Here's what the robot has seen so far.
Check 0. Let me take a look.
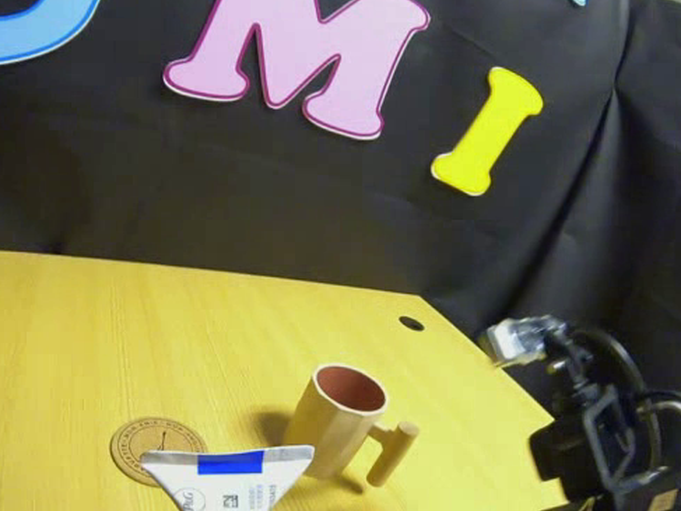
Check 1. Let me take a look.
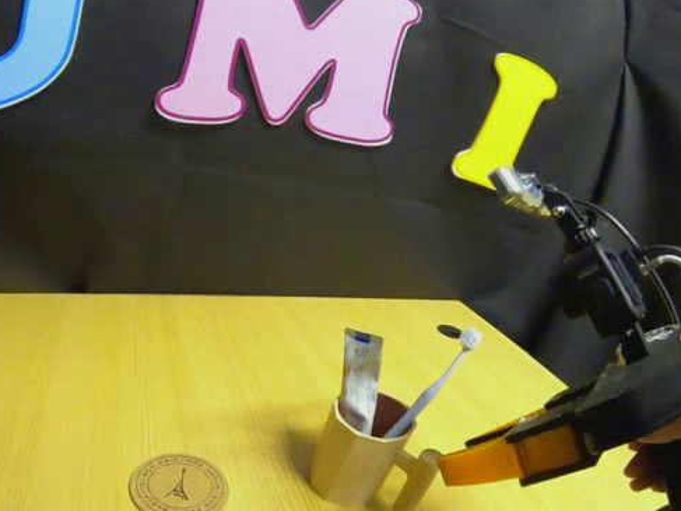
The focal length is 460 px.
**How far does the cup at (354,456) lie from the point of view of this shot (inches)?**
13.5

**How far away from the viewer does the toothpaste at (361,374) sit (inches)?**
14.2

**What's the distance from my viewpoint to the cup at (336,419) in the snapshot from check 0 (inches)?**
14.4

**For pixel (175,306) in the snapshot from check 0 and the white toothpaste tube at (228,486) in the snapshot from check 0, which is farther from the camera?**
pixel (175,306) in the snapshot from check 0

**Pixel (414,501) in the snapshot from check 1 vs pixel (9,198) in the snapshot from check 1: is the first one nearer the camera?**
Yes.

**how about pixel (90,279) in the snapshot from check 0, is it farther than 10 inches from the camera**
Yes.

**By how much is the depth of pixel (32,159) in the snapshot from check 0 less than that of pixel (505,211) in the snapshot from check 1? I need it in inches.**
14.9

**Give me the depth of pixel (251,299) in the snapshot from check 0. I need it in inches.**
28.6

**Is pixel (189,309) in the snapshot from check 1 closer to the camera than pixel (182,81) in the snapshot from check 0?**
No.

